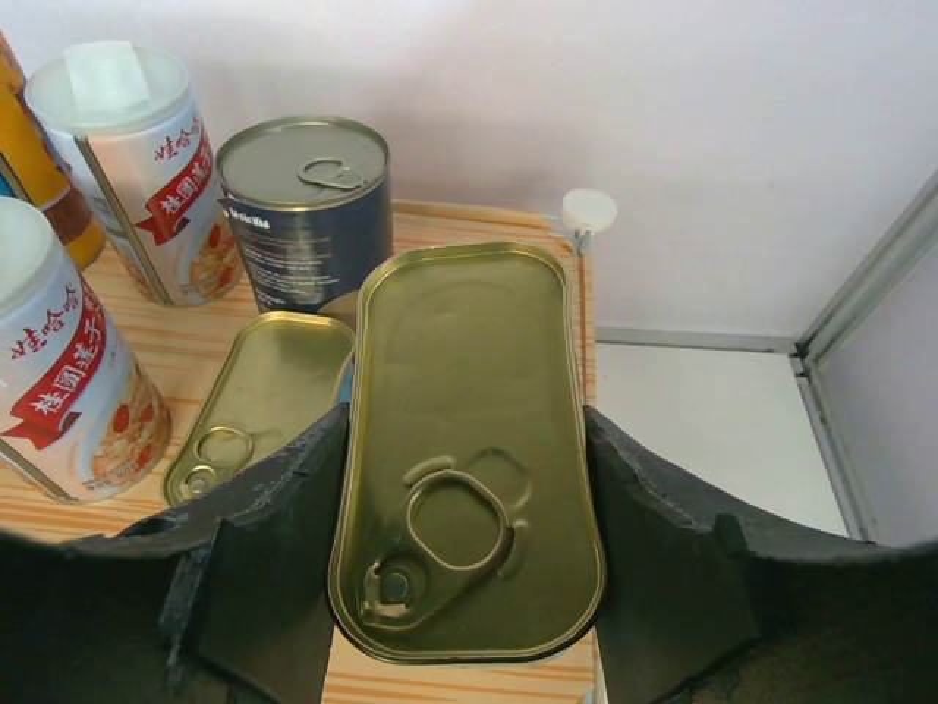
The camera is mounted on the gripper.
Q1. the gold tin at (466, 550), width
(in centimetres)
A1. 4.9 centimeters

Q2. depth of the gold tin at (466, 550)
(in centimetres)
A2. 11.0 centimeters

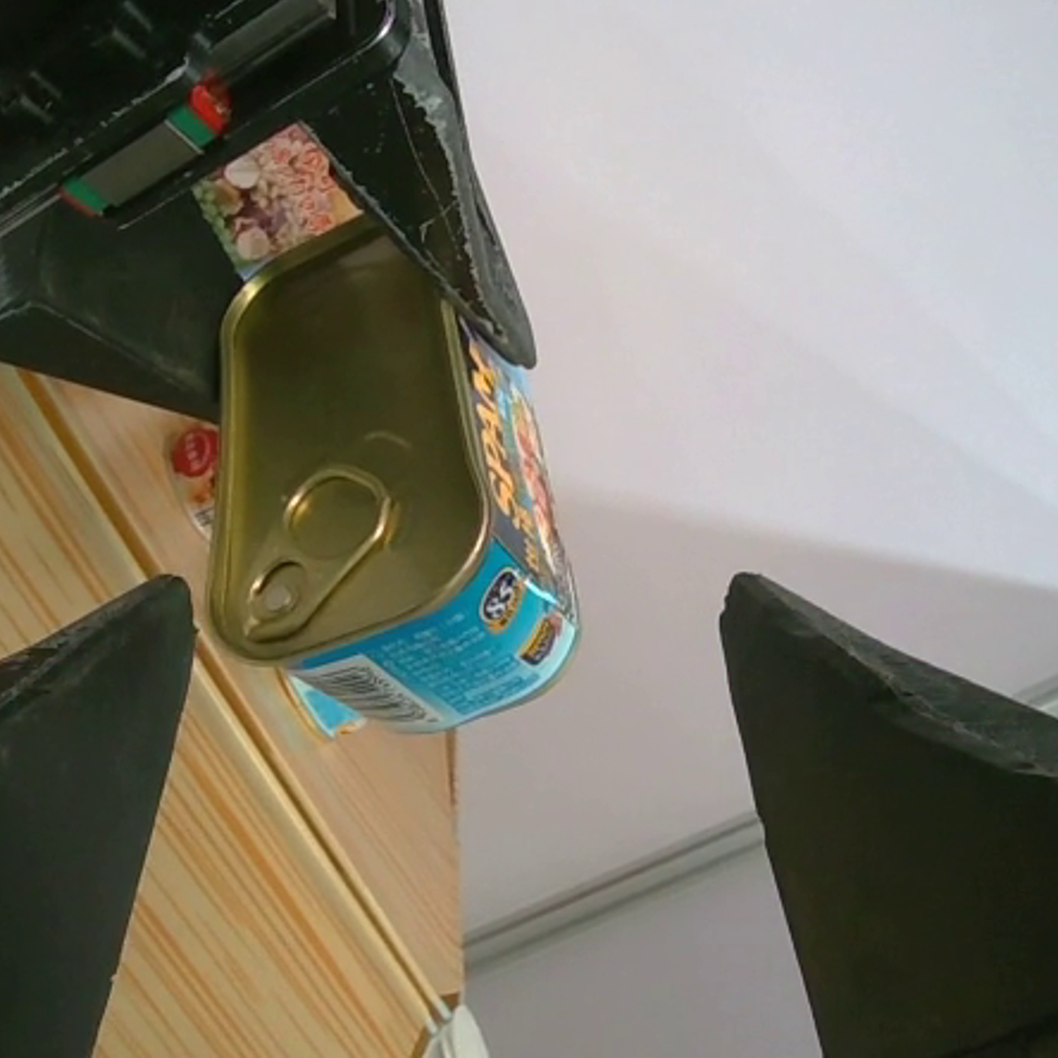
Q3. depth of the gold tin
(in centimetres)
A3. 15.3 centimeters

